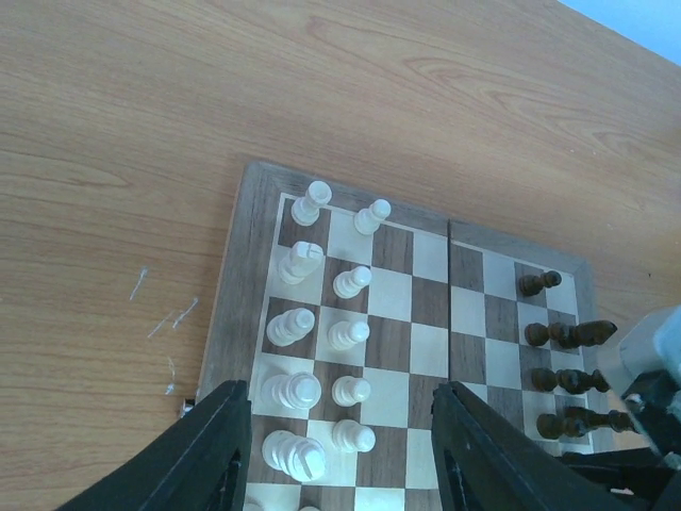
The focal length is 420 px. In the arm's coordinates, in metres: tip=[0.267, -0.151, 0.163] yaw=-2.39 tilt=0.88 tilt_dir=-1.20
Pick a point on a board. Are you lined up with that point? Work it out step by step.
Board: at (441, 306)
Spot straight below the gripper: (228, 412)
Error right in the image ≈ 0.125 m
Error up in the image ≈ 0.065 m
Image right, in the arm's axes = (cos(yaw), sin(yaw)) = (cos(-2.39), sin(-2.39)) = (-0.731, -0.683)
Image up, in the arm's axes = (-sin(yaw), cos(yaw)) = (0.683, -0.731)
Move = error right × image right + error up × image up = 0.125 × (-0.731, -0.683) + 0.065 × (0.683, -0.731) = (-0.047, -0.133) m
New position = tip + move = (0.267, -0.151) + (-0.047, -0.133) = (0.220, -0.284) m
Length of the move = √((-0.047)² + (-0.133)²) = 0.141 m
Lined up (within 0.02 m)? 0.141 ≥ 0.02, so no
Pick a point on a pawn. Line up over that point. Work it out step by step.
Pawn: at (348, 282)
Spot straight below the gripper: (228, 412)
Error right in the image ≈ 0.053 m
Error up in the image ≈ 0.068 m
Image right, in the arm's axes = (cos(yaw), sin(yaw)) = (cos(-2.39), sin(-2.39)) = (-0.731, -0.683)
Image up, in the arm's axes = (-sin(yaw), cos(yaw)) = (0.683, -0.731)
Move = error right × image right + error up × image up = 0.053 × (-0.731, -0.683) + 0.068 × (0.683, -0.731) = (0.008, -0.086) m
New position = tip + move = (0.267, -0.151) + (0.008, -0.086) = (0.275, -0.237) m
Length of the move = √(0.008² + (-0.086)²) = 0.086 m
Lined up already (within 0.02 m)? 0.086 ≥ 0.02, so no
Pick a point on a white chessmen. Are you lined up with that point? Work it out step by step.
White chessmen: at (305, 207)
Spot straight below the gripper: (228, 412)
Error right in the image ≈ 0.027 m
Error up in the image ≈ 0.111 m
Image right, in the arm's axes = (cos(yaw), sin(yaw)) = (cos(-2.39), sin(-2.39)) = (-0.731, -0.683)
Image up, in the arm's axes = (-sin(yaw), cos(yaw)) = (0.683, -0.731)
Move = error right × image right + error up × image up = 0.027 × (-0.731, -0.683) + 0.111 × (0.683, -0.731) = (0.056, -0.100) m
New position = tip + move = (0.267, -0.151) + (0.056, -0.100) = (0.323, -0.251) m
Length of the move = √(0.056² + (-0.100)²) = 0.115 m
Lined up (within 0.02 m)? 0.115 ≥ 0.02, so no
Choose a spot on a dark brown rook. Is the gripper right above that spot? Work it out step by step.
Dark brown rook: at (530, 284)
Spot straight below the gripper: (228, 412)
Error right in the image ≈ 0.199 m
Error up in the image ≈ 0.085 m
Image right, in the arm's axes = (cos(yaw), sin(yaw)) = (cos(-2.39), sin(-2.39)) = (-0.731, -0.683)
Image up, in the arm's axes = (-sin(yaw), cos(yaw)) = (0.683, -0.731)
Move = error right × image right + error up × image up = 0.199 × (-0.731, -0.683) + 0.085 × (0.683, -0.731) = (-0.087, -0.198) m
New position = tip + move = (0.267, -0.151) + (-0.087, -0.198) = (0.180, -0.349) m
Length of the move = √((-0.087)² + (-0.198)²) = 0.216 m
Lined up (within 0.02 m)? 0.216 ≥ 0.02, so no
